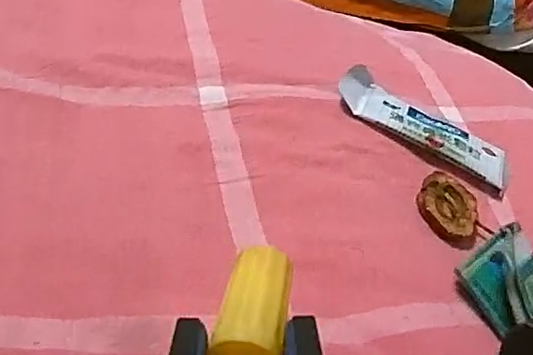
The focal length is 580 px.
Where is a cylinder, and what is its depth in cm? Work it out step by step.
Pixel: (248, 317)
Edge pixels: (218, 310), (287, 318)
Apparent size = √((287 − 218)² + (318 − 310)²) = 69 px
Real size ≈ 1.5 cm
Depth = focal length × real size ÷ apparent size = 580 × 1.5 ÷ 69 = 12.6 cm
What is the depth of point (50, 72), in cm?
19.4
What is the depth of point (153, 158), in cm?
17.6
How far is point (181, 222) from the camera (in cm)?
15.9
